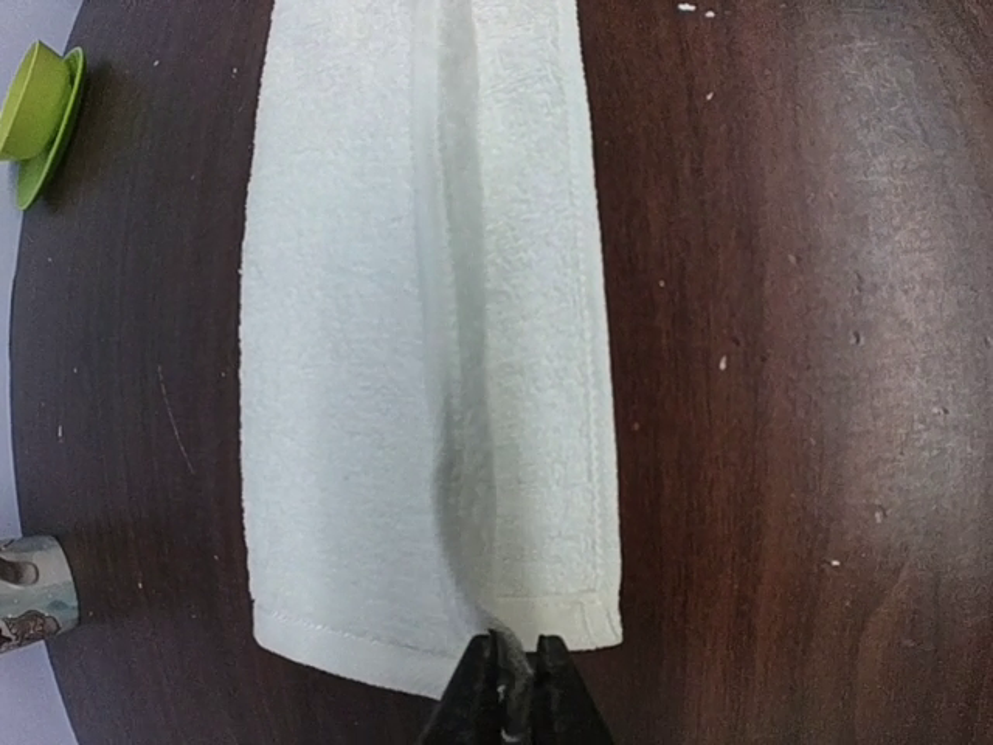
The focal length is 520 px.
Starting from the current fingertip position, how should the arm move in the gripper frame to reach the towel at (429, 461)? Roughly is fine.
Approximately 23 millimeters to the left, 13 millimeters up and 53 millimeters forward.
